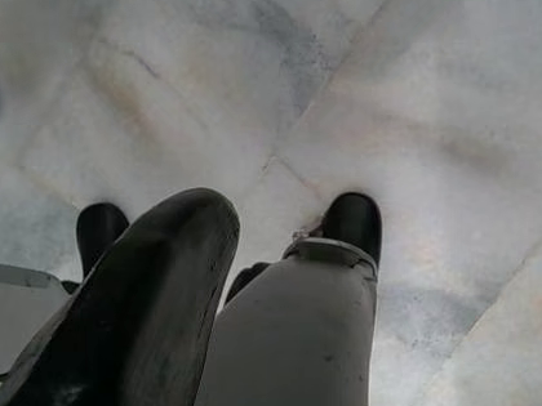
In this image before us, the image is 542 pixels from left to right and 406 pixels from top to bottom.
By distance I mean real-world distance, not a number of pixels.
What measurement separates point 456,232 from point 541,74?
8.23 inches

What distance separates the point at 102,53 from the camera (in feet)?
2.120

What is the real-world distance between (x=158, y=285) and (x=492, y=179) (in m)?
0.587

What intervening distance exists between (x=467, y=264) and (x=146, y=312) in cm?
59.3

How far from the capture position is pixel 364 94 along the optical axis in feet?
1.968

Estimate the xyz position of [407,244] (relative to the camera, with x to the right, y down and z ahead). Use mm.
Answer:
(163, 49, 611)

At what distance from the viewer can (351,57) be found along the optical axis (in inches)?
23.51

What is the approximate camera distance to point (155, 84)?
0.640 m

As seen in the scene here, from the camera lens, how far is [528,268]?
593 millimetres

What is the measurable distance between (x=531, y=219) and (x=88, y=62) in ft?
1.859

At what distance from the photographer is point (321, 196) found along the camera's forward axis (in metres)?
0.622

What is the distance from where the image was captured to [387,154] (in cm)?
60.4

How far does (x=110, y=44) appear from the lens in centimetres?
64.4

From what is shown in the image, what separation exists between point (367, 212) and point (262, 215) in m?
0.128

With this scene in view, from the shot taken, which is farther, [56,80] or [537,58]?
[56,80]

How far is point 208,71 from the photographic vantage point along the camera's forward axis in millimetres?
628

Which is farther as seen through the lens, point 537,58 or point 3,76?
point 3,76

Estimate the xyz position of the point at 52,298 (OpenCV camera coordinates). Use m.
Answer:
(-0.166, 0.072, 0.415)

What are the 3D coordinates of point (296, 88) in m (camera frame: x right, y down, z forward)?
(0.030, -0.137, 0.612)

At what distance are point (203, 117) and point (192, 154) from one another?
4.6 cm
